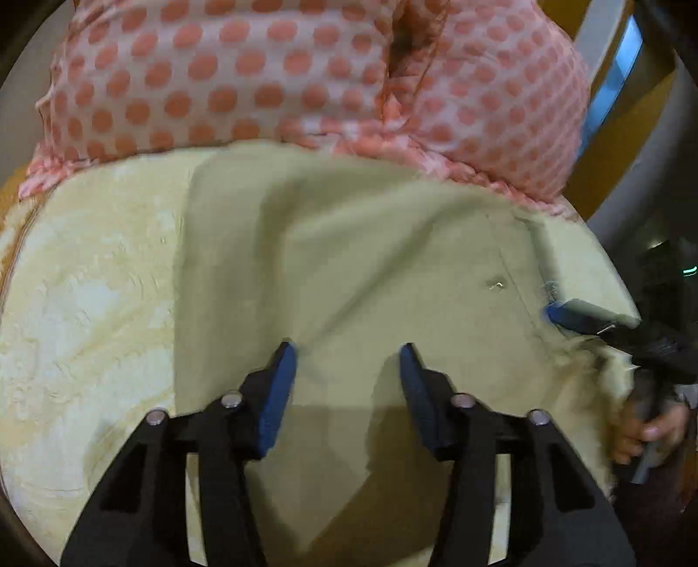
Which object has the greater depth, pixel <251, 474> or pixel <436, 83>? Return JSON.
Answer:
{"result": "pixel <436, 83>"}
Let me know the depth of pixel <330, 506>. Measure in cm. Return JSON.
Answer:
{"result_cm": 8.6}
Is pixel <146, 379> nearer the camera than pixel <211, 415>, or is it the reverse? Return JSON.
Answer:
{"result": "pixel <211, 415>"}
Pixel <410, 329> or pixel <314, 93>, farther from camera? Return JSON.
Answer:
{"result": "pixel <314, 93>"}
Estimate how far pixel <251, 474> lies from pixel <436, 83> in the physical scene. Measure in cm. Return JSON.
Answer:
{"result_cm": 42.8}
